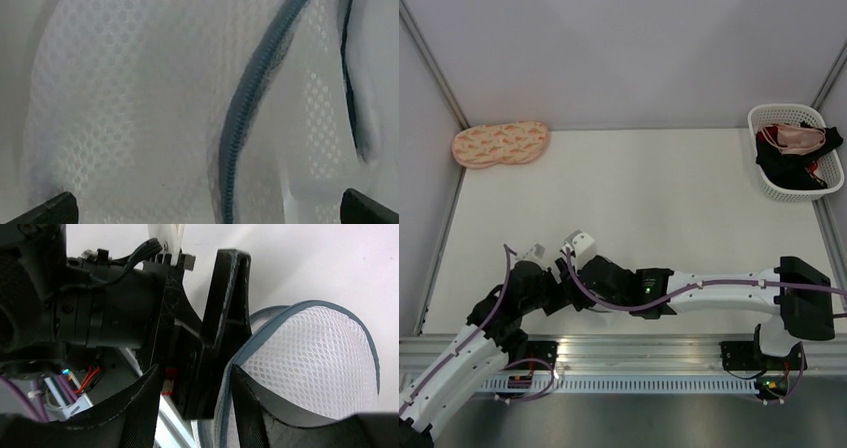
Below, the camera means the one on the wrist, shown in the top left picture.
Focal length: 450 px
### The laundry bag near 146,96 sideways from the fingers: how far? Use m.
Left by 0.019m

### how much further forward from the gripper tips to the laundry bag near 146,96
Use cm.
About 2.4cm

